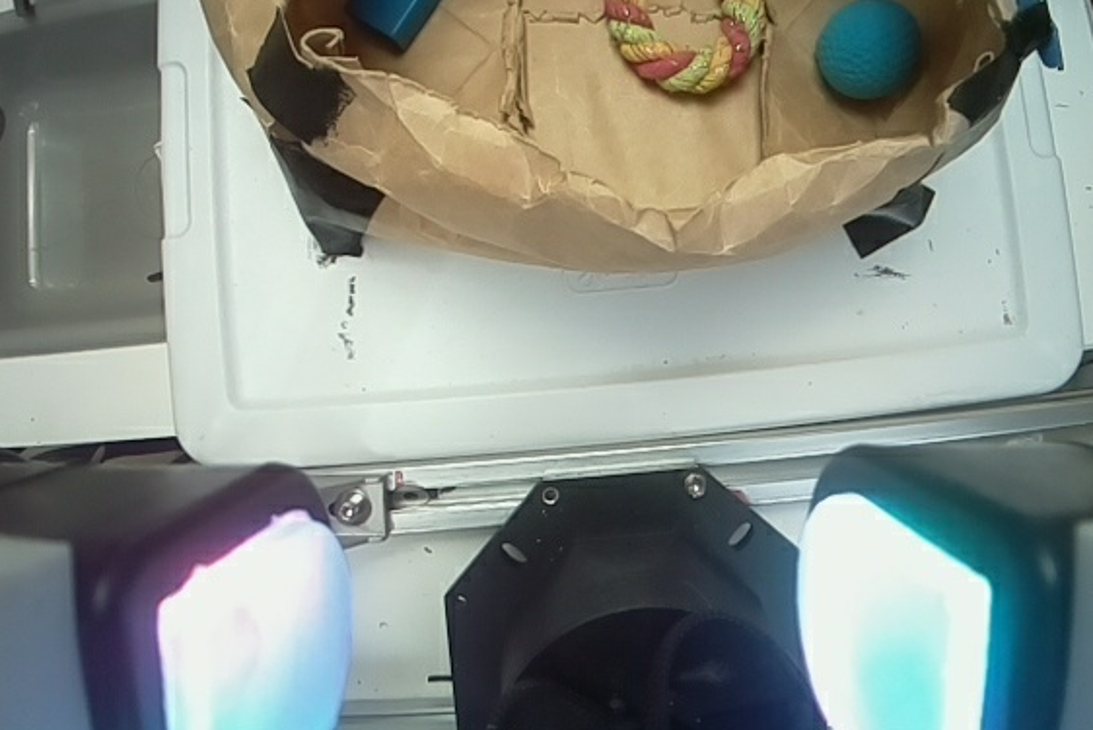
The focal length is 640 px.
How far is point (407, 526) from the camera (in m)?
0.278
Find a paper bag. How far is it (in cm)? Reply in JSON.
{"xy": [504, 139], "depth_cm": 16.2}
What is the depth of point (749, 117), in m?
0.282
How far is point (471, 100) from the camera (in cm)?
28.7
